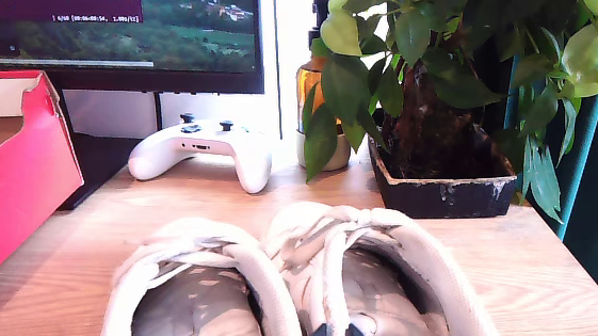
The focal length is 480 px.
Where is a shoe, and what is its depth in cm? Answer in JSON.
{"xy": [200, 324], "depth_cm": 22.7}
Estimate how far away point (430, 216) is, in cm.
46.0
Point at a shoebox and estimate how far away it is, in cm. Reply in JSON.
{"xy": [30, 169], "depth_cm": 41.0}
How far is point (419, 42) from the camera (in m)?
0.370
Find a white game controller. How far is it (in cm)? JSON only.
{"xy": [179, 142], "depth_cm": 52.4}
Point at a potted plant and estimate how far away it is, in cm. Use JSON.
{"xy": [563, 28], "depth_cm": 43.3}
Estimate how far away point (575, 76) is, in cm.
38.7
